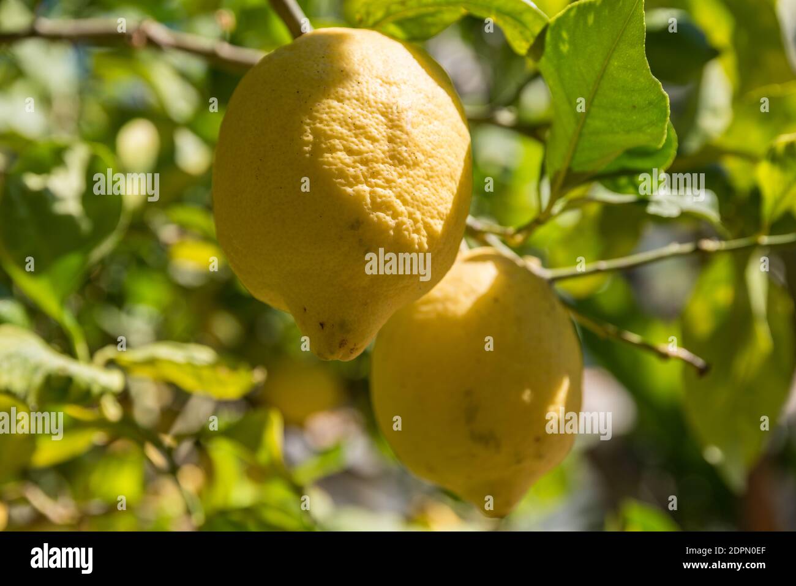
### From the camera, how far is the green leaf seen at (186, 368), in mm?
415 mm.

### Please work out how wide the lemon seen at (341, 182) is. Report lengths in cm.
7.1 cm.

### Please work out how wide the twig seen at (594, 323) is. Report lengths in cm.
0.4 cm.

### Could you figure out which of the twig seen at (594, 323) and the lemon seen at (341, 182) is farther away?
The twig.

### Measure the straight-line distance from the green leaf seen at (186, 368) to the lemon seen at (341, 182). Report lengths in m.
0.121 m.

